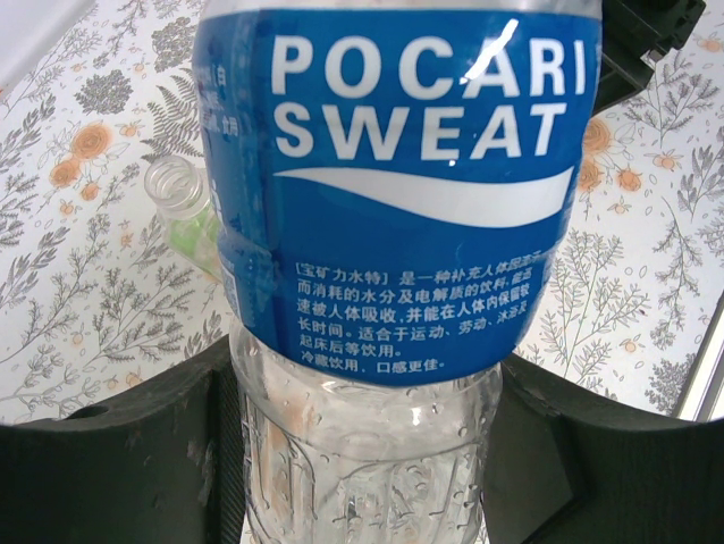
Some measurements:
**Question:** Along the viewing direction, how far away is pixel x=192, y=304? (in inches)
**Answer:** 15.2

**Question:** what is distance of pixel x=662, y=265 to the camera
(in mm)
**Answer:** 363

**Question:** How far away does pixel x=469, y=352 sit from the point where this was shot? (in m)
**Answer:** 0.068

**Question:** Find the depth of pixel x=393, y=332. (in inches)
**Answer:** 2.5

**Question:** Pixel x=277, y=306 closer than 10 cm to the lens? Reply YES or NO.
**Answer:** YES.

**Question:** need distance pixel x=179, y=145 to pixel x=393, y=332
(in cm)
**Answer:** 44.0

